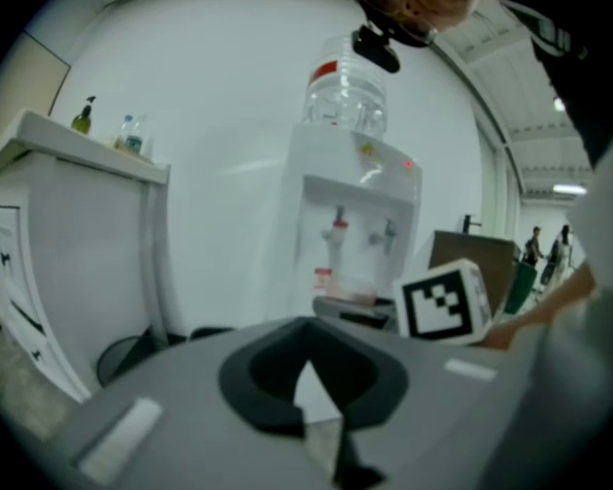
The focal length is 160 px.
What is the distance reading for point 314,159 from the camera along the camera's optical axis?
232 millimetres

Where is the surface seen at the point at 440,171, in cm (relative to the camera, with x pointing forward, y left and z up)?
(75.4, -85.7, 46.4)

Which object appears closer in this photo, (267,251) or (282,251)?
(282,251)

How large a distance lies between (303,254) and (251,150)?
46.5 centimetres

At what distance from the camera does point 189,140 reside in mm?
426

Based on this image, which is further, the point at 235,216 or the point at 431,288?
the point at 235,216

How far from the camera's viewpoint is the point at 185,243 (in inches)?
18.77

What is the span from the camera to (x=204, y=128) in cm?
43.2

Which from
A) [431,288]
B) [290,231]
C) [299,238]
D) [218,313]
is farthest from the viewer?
[218,313]

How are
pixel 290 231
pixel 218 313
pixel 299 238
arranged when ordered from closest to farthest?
pixel 290 231 < pixel 299 238 < pixel 218 313

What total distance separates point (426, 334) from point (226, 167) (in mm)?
647

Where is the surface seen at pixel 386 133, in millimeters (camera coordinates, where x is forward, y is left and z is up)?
(618, -397, 551)

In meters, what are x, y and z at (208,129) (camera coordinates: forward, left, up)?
(0.438, 0.363, 0.426)

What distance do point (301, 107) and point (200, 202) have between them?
1.783 ft

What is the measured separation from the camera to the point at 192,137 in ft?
1.399

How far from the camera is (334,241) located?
0.946 ft

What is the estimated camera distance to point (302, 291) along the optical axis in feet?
0.966

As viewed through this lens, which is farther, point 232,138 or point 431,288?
point 232,138

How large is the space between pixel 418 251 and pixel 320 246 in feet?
2.644

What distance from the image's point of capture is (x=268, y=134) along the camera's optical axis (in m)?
0.499

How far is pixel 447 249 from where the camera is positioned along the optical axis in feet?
2.342

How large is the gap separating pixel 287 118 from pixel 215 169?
34.1 cm

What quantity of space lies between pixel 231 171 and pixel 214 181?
0.232 feet
